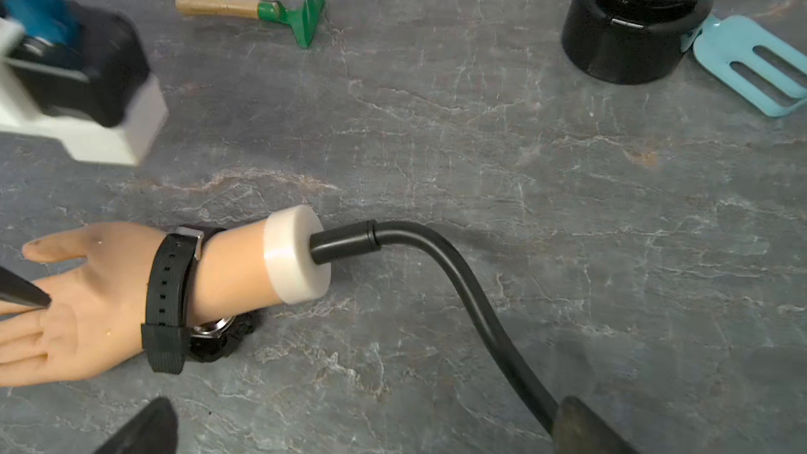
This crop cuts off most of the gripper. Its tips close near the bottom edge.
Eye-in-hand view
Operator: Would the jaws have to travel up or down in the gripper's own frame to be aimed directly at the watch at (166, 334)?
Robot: Down
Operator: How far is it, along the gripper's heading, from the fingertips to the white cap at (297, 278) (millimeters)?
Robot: 106 mm
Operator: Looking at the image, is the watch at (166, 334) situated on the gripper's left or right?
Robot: Left
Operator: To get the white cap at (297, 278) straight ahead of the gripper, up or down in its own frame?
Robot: Down
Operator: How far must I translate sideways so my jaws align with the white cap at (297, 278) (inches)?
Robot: Left by 1.3 in
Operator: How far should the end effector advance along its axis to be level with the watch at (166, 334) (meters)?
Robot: 0.098 m
